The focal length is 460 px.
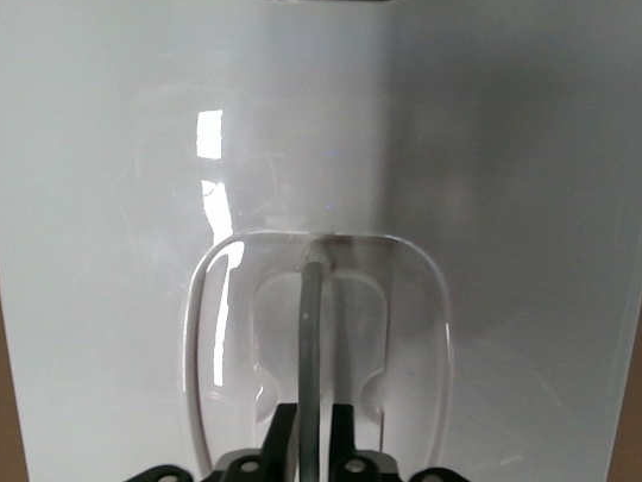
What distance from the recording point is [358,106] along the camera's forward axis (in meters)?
0.186

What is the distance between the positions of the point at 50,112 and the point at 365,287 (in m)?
0.150

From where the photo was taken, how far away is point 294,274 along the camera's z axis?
204 mm

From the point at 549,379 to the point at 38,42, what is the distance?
0.867 ft

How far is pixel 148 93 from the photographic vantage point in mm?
191

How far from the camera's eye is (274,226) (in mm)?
201

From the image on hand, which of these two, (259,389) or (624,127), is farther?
(259,389)

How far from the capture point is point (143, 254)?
0.686 ft

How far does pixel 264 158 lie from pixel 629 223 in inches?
6.27

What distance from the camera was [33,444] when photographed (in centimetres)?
24.1

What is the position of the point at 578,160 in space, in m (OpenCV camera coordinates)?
(0.107, -0.034, 0.186)

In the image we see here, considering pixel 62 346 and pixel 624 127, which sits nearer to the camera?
pixel 624 127

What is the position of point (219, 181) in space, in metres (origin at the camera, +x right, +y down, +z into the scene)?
(-0.043, -0.025, 0.198)

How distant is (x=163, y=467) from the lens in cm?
11.5

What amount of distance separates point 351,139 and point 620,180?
0.376 ft

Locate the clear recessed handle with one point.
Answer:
(313, 312)

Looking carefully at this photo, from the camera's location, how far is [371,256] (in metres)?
0.201
